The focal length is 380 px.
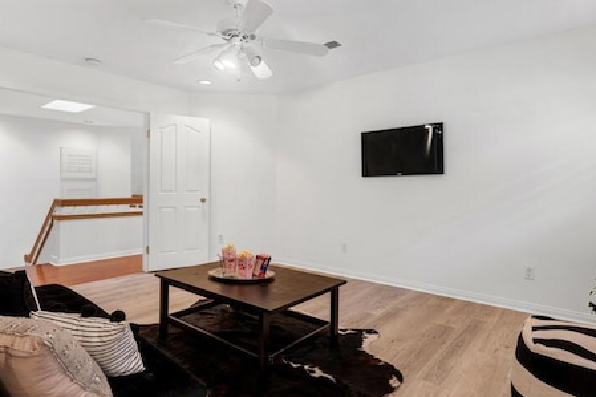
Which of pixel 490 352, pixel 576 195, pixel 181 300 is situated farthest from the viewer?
pixel 181 300

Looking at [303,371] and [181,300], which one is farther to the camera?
[181,300]

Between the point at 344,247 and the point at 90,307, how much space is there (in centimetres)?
310

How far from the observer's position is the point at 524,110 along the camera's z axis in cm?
338

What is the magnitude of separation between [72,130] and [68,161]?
1.95 feet

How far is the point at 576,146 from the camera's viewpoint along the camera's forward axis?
124 inches

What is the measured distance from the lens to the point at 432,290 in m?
4.00

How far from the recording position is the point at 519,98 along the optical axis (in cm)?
340

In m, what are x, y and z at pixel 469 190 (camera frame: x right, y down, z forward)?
(1.69, -0.09, 3.74)

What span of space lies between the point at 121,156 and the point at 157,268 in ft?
13.3

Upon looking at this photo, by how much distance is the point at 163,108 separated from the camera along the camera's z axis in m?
5.00

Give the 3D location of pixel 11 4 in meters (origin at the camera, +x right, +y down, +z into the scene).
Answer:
(-2.10, -1.43, 2.74)

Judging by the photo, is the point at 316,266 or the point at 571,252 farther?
the point at 316,266

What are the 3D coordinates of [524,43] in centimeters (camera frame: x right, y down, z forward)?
(205, -141, 335)

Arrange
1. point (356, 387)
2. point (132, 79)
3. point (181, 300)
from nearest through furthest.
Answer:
point (356, 387) → point (181, 300) → point (132, 79)

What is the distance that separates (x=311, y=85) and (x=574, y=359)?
4048 millimetres

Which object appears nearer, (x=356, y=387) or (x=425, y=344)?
(x=356, y=387)

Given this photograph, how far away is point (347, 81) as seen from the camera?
463 centimetres

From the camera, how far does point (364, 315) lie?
11.0ft

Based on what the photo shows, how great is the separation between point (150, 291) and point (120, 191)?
4.62 m

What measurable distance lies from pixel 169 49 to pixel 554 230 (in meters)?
3.85

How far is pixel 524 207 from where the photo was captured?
11.2ft

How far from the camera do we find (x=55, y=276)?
4.87 meters
